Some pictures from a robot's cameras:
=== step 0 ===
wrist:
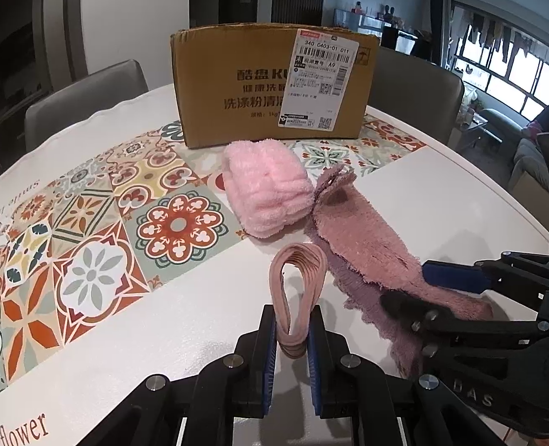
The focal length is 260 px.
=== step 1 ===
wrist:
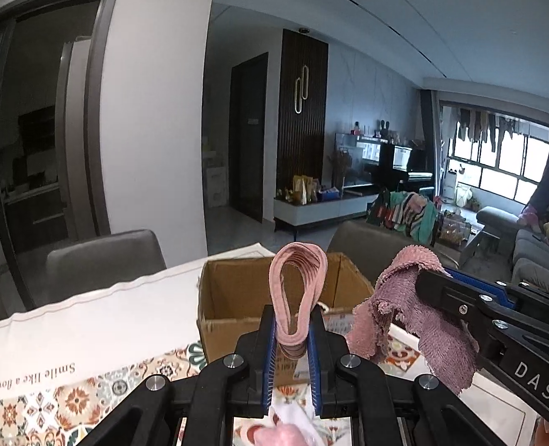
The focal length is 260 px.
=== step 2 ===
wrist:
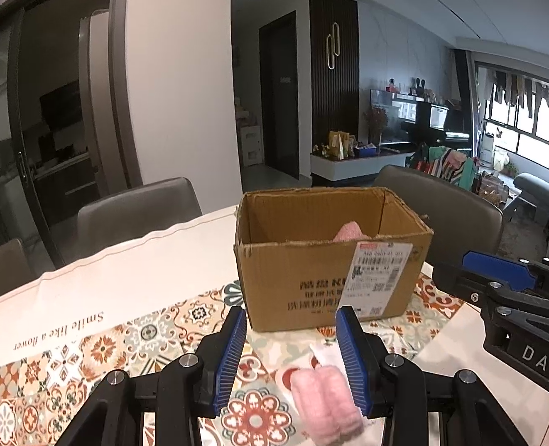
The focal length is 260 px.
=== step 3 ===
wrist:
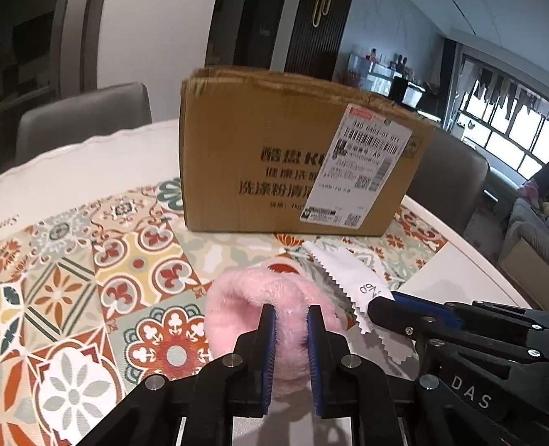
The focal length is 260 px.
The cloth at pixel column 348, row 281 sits 17.3 centimetres from the camera.
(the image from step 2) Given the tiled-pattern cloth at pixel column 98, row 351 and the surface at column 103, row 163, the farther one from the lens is the surface at column 103, row 163.
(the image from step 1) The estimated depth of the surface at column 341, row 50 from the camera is 267.3 centimetres.
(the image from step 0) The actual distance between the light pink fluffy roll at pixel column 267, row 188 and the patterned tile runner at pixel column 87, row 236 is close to 18.5 centimetres.
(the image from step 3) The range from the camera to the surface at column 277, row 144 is 20.4 centimetres.
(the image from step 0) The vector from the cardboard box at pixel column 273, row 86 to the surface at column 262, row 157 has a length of 12.9 centimetres.
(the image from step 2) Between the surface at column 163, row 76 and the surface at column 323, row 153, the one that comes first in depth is the surface at column 163, row 76.
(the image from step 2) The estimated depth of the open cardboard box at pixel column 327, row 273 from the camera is 28.1 centimetres.
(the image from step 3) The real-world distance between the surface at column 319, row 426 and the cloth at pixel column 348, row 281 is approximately 10.5 centimetres.
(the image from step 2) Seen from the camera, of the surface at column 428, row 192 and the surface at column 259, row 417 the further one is the surface at column 428, row 192.
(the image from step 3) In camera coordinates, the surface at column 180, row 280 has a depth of 20.5 centimetres.
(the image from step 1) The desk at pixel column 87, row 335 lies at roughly 38.4 centimetres from the camera.
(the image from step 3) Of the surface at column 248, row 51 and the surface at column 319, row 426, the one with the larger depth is the surface at column 248, row 51.
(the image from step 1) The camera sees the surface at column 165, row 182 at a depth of 134.9 centimetres.
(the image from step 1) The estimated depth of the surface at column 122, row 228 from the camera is 126.1 centimetres.
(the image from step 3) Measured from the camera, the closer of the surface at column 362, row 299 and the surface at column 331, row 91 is the surface at column 362, row 299.
